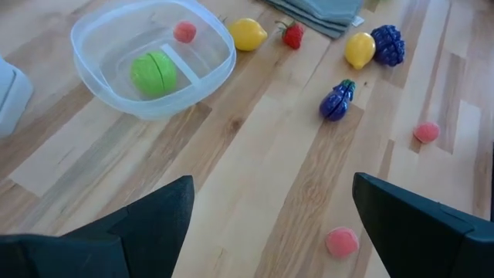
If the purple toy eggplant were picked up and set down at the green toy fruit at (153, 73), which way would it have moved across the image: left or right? Left.
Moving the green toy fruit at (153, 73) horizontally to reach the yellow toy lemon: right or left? Right.
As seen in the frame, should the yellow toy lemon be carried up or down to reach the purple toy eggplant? Down.
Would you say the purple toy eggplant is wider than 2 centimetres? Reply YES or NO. YES.
